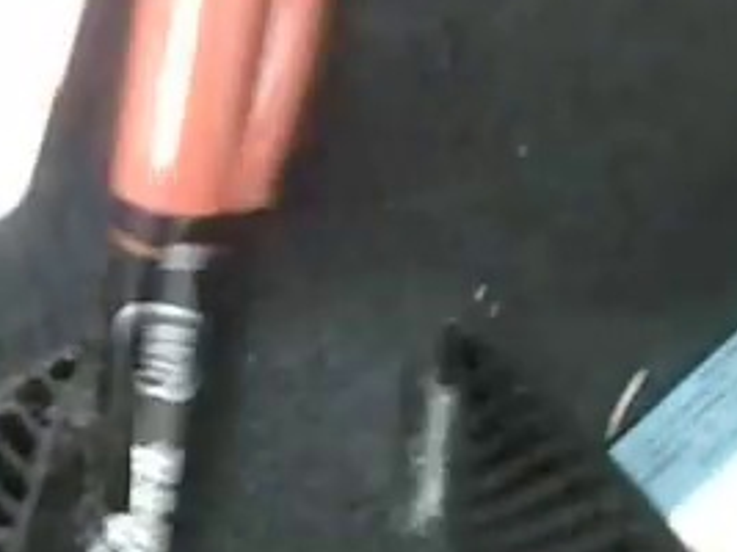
- the red marker seen at (186, 205) depth value: 116 mm
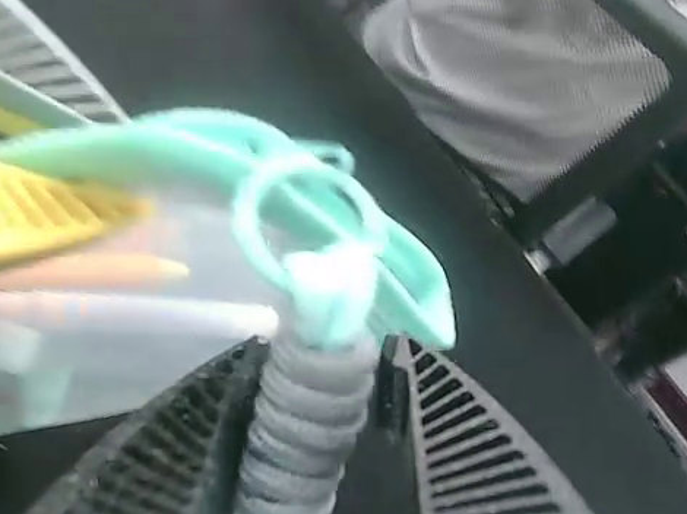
- the spot at (483, 208) depth value: 528 mm
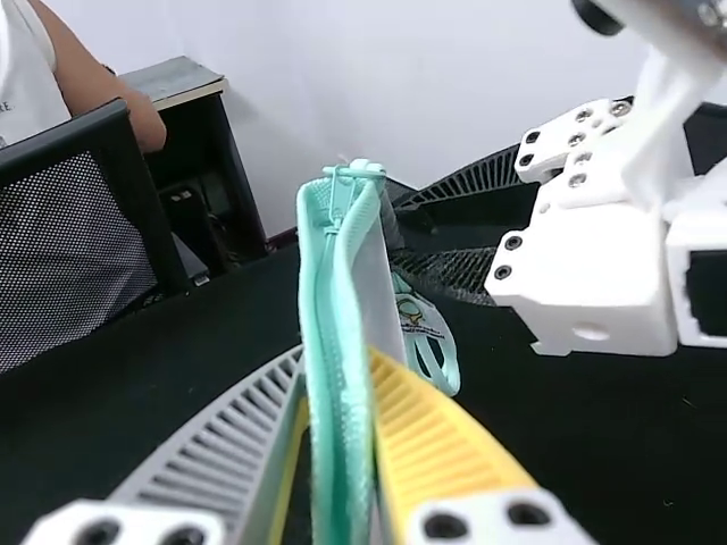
- the spot at (164, 487) depth value: 92 mm
